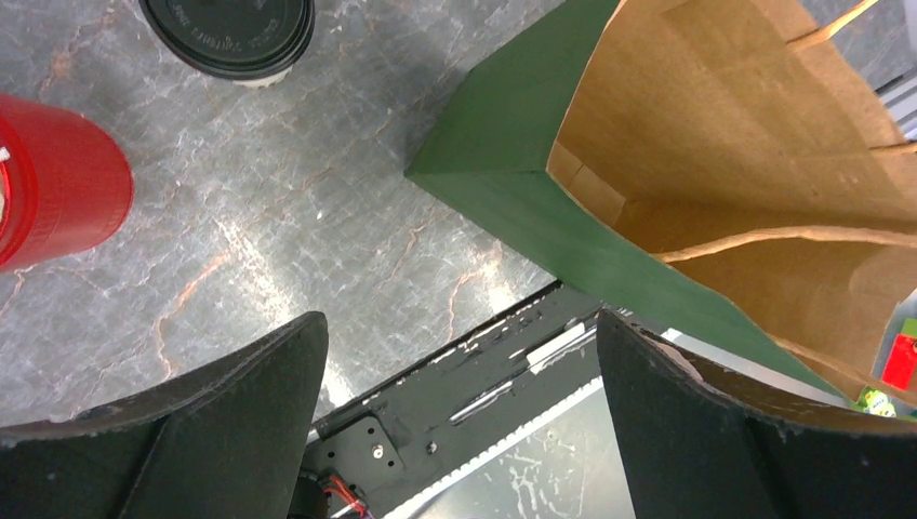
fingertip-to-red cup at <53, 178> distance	23.9 cm
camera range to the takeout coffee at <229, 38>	25.2 cm
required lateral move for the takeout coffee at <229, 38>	left
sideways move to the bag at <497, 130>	1.8 cm to the right
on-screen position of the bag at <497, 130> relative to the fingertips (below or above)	above
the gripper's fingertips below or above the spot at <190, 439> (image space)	above
